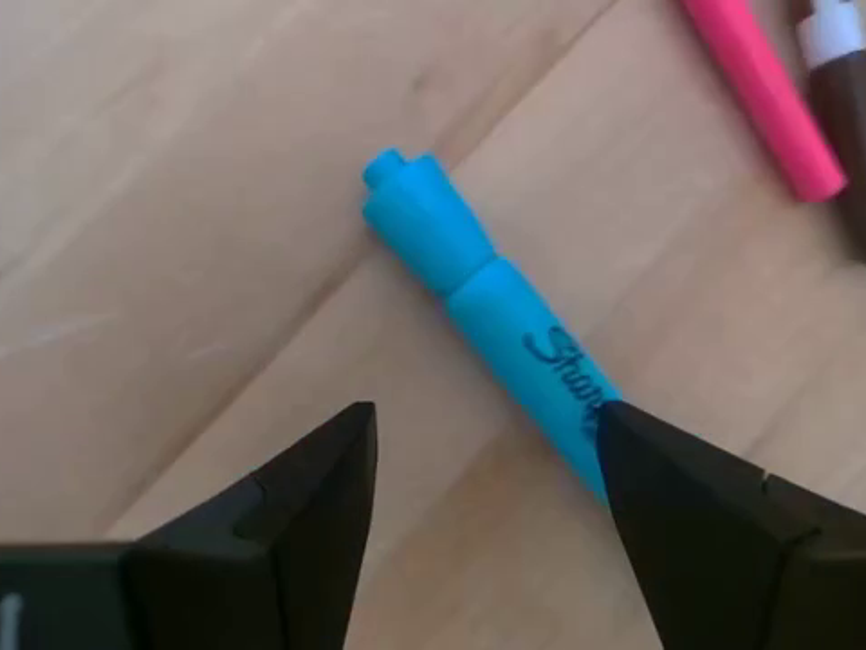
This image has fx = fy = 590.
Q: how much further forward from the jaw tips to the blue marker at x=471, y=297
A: Roughly 1.1 centimeters.
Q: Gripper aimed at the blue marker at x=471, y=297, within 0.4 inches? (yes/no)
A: No
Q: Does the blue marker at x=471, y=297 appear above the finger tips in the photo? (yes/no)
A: Yes.
